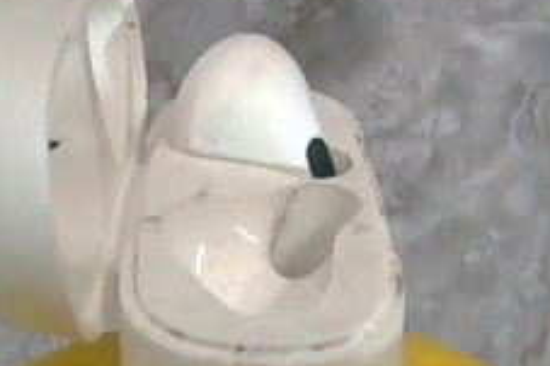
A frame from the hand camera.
Give me the range from the camera to the earbud at (245,103). (Unit: m) A rough figure will do.
0.08

Next, the distance between the lid at (15,103) and the earbud at (245,103). (Unit: m) A rough figure will do.
0.03

